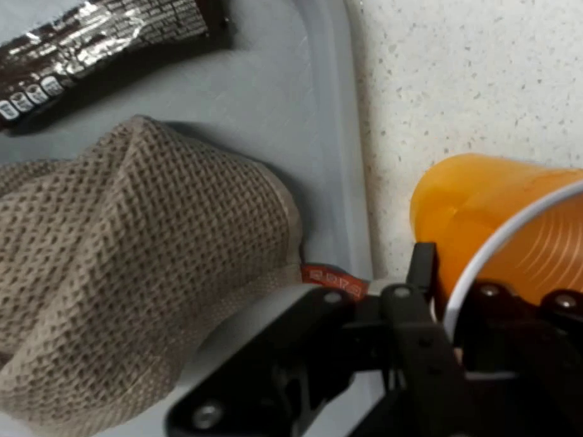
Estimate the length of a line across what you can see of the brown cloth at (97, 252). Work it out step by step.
True size ~ 12.2 cm
Opposite edges: (21, 163), (188, 359)
Size in pixels = sqrt((188 - 21)**2 + (359 - 163)**2) = 257 px
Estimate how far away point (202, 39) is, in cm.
21.5
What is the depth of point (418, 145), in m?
0.239
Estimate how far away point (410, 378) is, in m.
0.086
